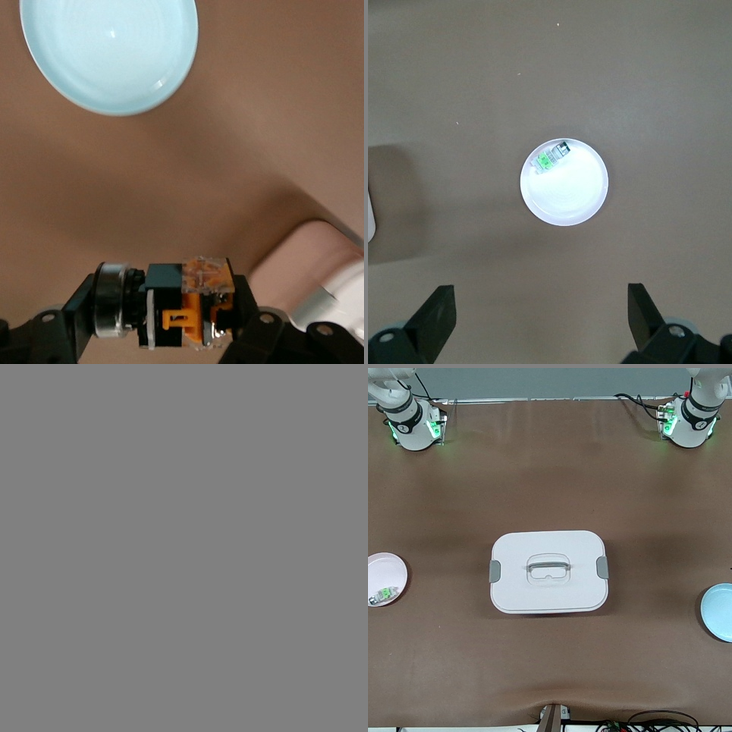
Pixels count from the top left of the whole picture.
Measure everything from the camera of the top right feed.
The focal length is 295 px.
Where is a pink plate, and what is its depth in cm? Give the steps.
Position in the image: (564, 183)
Endpoints: (544, 143), (583, 221)
Span in pixels = √((583 − 544)² + (221 − 143)²) = 87 px
Actual span ≈ 18.4 cm
Distance from the camera = focal length × actual span ÷ span in pixels = 295 × 18.4 ÷ 87 = 62.4 cm
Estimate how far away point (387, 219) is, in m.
0.649
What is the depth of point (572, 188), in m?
0.631
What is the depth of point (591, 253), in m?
0.646
